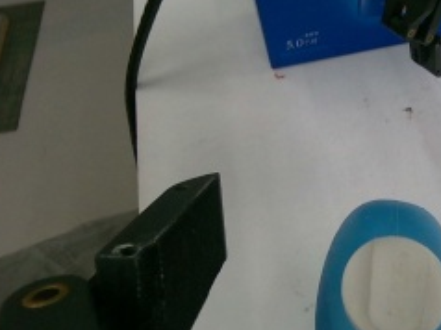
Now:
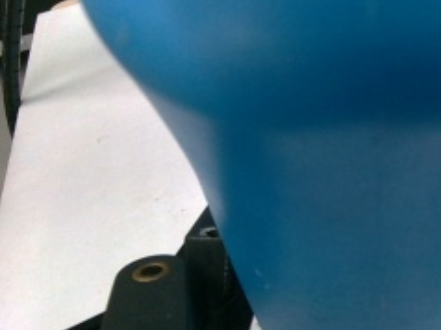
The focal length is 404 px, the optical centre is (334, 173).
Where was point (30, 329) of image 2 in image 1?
hidden
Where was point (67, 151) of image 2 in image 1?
[179, 146]
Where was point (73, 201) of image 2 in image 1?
hidden
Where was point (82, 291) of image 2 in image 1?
hidden
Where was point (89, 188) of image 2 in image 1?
hidden
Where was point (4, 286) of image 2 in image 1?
hidden
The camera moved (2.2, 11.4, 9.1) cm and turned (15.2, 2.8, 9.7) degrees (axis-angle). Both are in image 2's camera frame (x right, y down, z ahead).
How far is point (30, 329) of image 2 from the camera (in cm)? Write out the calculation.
In image 1: hidden, so can't triangulate
Estimated depth ≈ 18.2 cm
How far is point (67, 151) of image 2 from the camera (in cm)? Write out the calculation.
In image 1: (179, 146)
Lens distortion: small
Without the rotation = (179, 146) rotated by (-15.2, -2.8, -9.7) degrees = (158, 284)
Shift in y = 284 - 151 = 133 px
Pixels from centre = 284 - 173 = 111 px
Depth = (focal length · move down - pixels from centre · move ahead) / shift = (404 · 11.4 - 111 · 9.1) / 133 = (4605.6 - 1010.1) / 133 = 3595.5 / 133 = 27.0 cm
